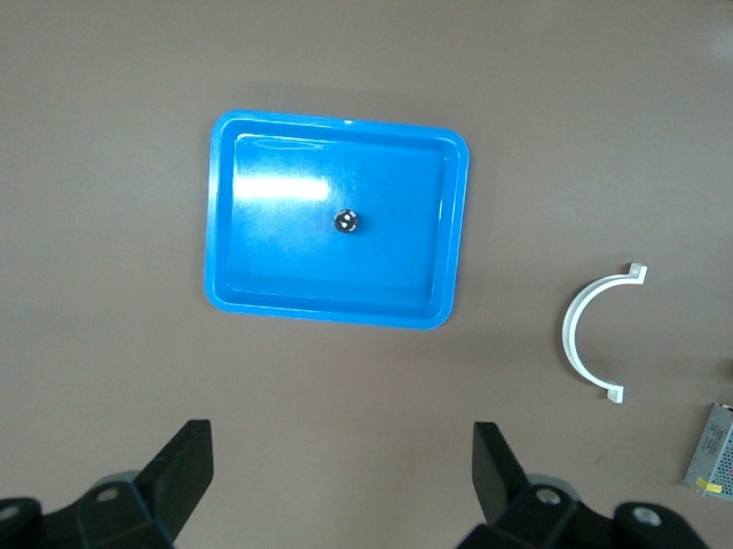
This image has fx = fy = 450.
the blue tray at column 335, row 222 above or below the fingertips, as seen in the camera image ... above
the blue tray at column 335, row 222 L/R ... left
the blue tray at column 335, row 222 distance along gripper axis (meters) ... 0.415
